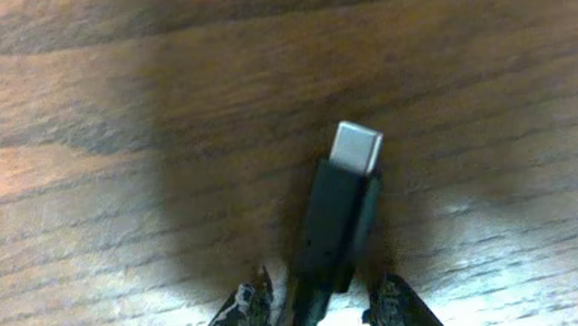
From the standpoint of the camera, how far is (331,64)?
0.272 feet

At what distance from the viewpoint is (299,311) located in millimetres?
96

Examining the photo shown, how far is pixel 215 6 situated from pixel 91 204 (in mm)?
45

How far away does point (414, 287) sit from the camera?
0.09 meters

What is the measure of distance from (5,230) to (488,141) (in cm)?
9.5

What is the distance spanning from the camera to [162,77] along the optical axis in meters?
0.09

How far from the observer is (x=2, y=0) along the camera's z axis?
86 mm

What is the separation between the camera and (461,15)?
0.257 feet

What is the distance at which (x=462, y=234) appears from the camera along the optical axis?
0.09m

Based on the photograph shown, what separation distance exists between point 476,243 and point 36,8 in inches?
3.52

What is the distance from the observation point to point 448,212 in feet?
0.29

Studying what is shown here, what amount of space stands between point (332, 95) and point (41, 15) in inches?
2.09

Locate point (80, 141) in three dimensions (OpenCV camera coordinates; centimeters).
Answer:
(-3.9, -0.4, 9.3)

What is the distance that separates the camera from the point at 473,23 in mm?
78

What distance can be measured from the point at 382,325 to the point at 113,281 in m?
0.06

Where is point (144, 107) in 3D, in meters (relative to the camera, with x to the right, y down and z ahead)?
(-0.026, -0.010, 0.089)

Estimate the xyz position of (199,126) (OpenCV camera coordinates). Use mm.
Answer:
(-16, -7, 89)

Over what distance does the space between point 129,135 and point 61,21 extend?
23 mm
